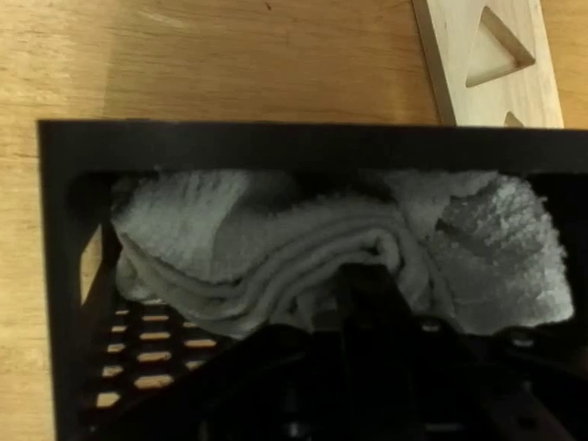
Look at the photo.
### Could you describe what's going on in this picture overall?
The camera looks down at a dark container sitting on a wooden surface, with a light-coloured, fluffy folded cloth inside it. Dark gripper parts reach in from the bottom of the view, and part of a pale wooden piece with cut-out shapes shows at the top right.

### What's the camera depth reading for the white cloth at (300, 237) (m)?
0.173 m

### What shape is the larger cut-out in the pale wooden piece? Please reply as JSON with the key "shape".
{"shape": "triangle"}

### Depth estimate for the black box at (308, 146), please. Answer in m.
0.116 m

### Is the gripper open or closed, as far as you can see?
Too dark to tell

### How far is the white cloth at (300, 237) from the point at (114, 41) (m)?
0.124 m

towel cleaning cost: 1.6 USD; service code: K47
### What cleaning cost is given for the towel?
The towel cleaning cost is given as 1.6 USD.

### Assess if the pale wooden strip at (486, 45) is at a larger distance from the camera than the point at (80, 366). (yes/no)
yes

